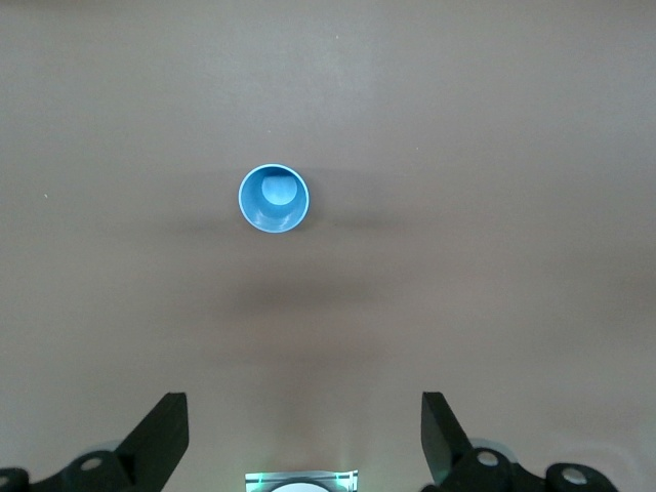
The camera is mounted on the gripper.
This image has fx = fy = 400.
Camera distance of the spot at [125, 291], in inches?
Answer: About 22.7 inches.
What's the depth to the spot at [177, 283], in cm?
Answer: About 57.8 centimetres.
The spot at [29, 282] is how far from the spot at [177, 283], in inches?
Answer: About 8.2 inches.
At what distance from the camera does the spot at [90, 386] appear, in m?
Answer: About 0.617 metres.
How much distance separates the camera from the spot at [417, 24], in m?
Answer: About 0.499 metres.
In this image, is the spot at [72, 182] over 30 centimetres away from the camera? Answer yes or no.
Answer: Yes.
